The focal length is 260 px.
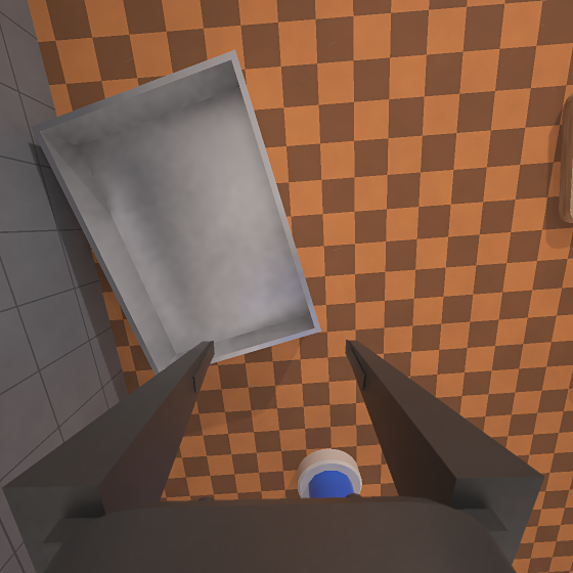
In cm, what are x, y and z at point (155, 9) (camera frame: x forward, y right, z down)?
(23.8, -12.2, -25.7)

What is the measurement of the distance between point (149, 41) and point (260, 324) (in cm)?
30.5

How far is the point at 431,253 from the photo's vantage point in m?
0.296

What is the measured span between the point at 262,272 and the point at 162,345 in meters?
0.144

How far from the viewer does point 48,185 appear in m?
0.244

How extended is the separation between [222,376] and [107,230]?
213mm

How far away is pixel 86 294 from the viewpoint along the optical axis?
280 millimetres

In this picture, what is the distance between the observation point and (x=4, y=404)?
0.194 m

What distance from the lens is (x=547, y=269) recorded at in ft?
0.990

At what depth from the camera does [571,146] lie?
0.855ft

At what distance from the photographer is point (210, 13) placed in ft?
0.786

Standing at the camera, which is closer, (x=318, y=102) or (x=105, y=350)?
(x=318, y=102)

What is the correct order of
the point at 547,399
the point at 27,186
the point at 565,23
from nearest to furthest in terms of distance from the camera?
the point at 27,186
the point at 565,23
the point at 547,399

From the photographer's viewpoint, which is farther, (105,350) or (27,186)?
(105,350)

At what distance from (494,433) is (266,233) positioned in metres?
0.415

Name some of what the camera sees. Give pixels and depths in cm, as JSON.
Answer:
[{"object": "tray", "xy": [184, 213], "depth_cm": 28.0}]

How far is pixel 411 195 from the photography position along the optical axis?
0.920ft

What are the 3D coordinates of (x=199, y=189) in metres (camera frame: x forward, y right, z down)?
(0.274, -0.093, -0.103)
